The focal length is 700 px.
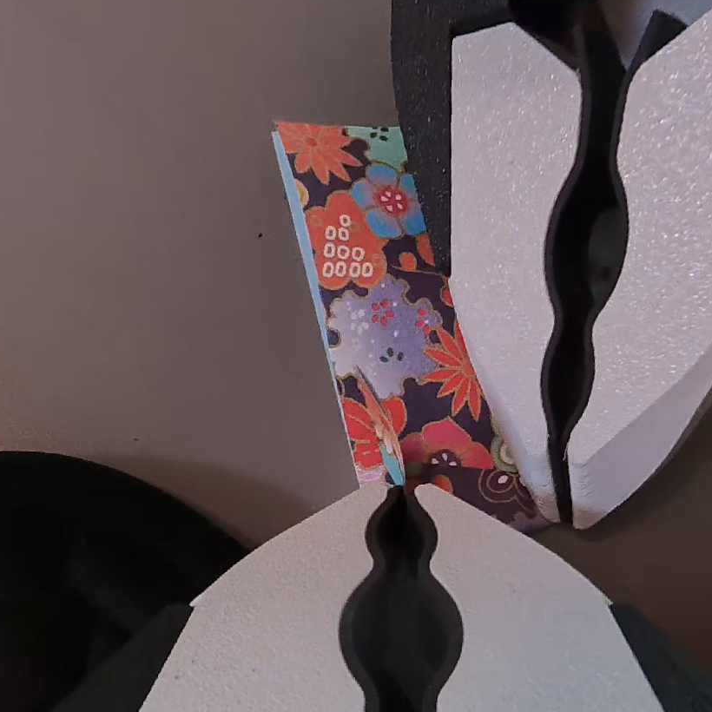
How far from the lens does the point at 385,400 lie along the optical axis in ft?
0.495

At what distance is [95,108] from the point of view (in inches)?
6.37

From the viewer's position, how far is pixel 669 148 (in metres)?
0.117

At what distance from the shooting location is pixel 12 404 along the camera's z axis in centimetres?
13.5

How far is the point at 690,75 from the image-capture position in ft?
0.377

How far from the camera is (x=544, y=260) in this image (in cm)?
13.2

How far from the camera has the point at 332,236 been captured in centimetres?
16.3

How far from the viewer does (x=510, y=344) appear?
13.7 centimetres

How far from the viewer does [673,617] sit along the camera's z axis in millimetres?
147
